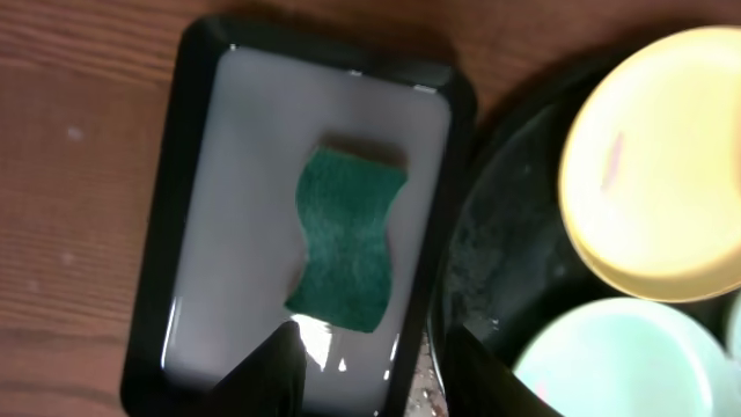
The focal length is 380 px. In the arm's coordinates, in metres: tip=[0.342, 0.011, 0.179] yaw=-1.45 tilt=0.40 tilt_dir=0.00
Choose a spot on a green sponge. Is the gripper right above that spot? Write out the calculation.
Green sponge: pixel (347, 238)
Going straight down, the gripper lands at: (359, 246)
Error right in the picture ≈ -0.007 m
Error up in the picture ≈ 0.006 m
Picture right, in the arm's axes = (cos(yaw), sin(yaw)) = (cos(-1.45), sin(-1.45)) = (0.121, -0.993)
Picture up, in the arm's axes = (-sin(yaw), cos(yaw)) = (0.993, 0.121)
Move = error right × picture right + error up × picture up = -0.007 × (0.121, -0.993) + 0.006 × (0.993, 0.121) = (0.005, 0.008) m
Goal = tip + move = (0.342, 0.011) + (0.005, 0.008) = (0.347, 0.019) m
Length of the move = √(0.005² + 0.008²) = 0.009 m
Lined up (within 0.02 m)? 0.009 < 0.02, so yes
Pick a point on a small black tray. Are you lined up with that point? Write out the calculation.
Small black tray: pixel (177, 173)
Going straight down, the gripper lands at: (359, 246)
Error right in the picture ≈ -0.120 m
Error up in the picture ≈ 0.048 m
Picture right, in the arm's axes = (cos(yaw), sin(yaw)) = (cos(-1.45), sin(-1.45)) = (0.121, -0.993)
Picture up, in the arm's axes = (-sin(yaw), cos(yaw)) = (0.993, 0.121)
Move = error right × picture right + error up × picture up = -0.120 × (0.121, -0.993) + 0.048 × (0.993, 0.121) = (0.033, 0.125) m
Goal = tip + move = (0.342, 0.011) + (0.033, 0.125) = (0.375, 0.136) m
Length of the move = √(0.033² + 0.125²) = 0.129 m
Lined up (within 0.02 m)? 0.129 ≥ 0.02, so no
